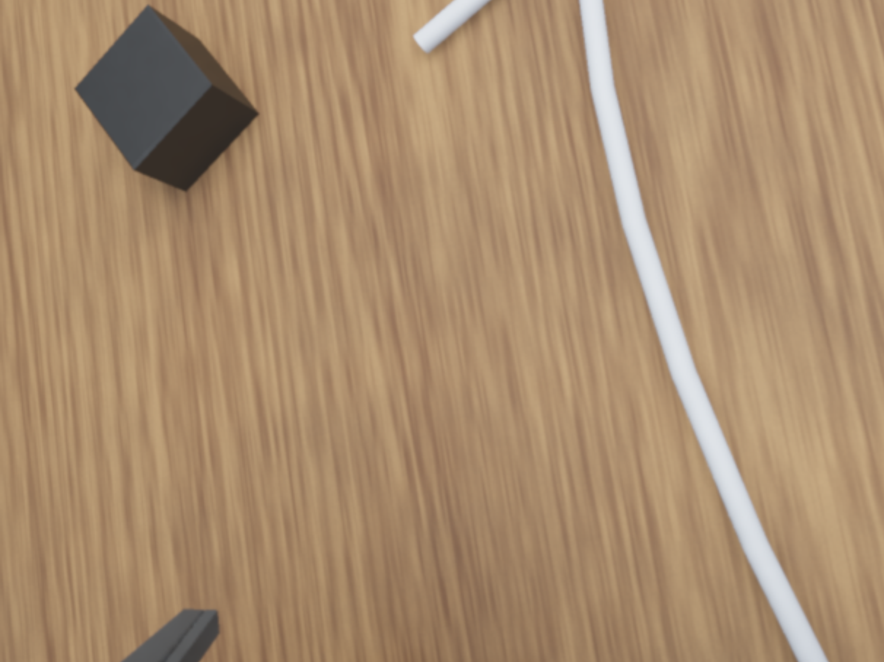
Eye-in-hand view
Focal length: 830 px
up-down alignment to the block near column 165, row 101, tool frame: up 82 millimeters
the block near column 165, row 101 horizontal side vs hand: left
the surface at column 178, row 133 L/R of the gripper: left
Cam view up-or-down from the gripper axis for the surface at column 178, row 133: up
